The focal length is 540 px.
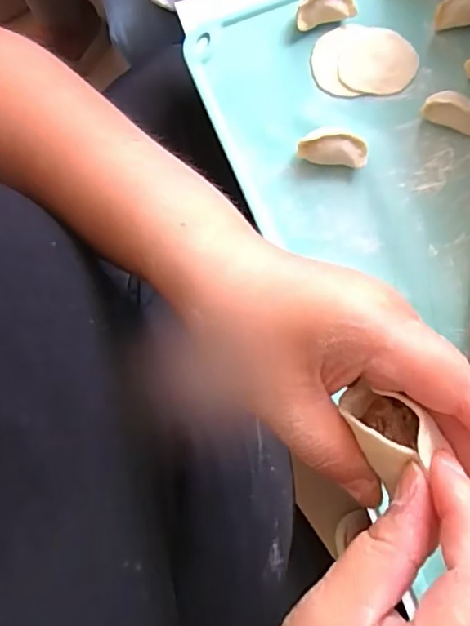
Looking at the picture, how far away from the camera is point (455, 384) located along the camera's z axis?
169mm

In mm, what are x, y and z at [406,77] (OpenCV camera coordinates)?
(147, -202, 435)

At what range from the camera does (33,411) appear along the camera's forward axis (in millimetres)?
194

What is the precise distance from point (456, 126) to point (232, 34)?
0.695 ft

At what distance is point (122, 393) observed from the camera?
229 mm

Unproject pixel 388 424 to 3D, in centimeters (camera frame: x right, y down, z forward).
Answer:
(5.3, 3.8, 18.8)

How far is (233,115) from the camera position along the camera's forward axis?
439mm

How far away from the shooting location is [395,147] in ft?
1.40

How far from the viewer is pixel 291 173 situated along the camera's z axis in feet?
1.41

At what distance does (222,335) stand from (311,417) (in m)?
0.04

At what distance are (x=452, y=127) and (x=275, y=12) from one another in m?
0.19

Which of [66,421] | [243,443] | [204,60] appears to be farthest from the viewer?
[204,60]

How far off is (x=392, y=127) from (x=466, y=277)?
0.454ft

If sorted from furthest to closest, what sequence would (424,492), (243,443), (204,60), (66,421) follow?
(204,60) > (243,443) > (66,421) > (424,492)

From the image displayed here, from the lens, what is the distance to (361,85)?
0.44 meters

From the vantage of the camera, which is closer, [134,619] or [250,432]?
[134,619]

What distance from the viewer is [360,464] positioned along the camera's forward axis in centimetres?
19.5

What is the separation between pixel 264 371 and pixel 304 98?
0.33 m

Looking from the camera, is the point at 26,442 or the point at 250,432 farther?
the point at 250,432

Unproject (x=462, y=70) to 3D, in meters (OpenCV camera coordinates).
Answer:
(0.196, -0.209, 0.434)

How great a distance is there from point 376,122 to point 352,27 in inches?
3.71

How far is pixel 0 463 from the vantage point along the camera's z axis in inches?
7.27
